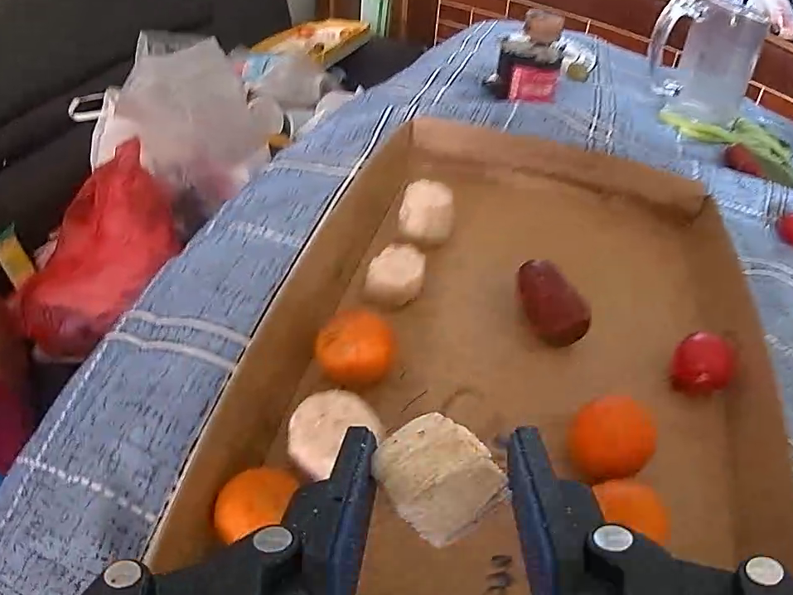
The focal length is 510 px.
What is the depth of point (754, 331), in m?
0.21
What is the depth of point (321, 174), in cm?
29.4
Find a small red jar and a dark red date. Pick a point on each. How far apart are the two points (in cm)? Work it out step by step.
Small red jar: pixel (529, 70), depth ~ 39.5 cm
Dark red date: pixel (554, 304), depth ~ 21.8 cm
Difference across the image ~ 20.1 cm
Depth difference = 39.5 - 21.8 = 17.7 cm
Total distance = sqrt(difference across the image**2 + depth difference**2) = sqrt(20.1**2 + 17.7**2) = 26.8 cm
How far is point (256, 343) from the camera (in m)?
0.17
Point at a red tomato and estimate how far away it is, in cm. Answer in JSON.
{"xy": [701, 362], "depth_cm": 20.4}
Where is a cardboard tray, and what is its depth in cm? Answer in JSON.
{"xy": [654, 191], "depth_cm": 29.8}
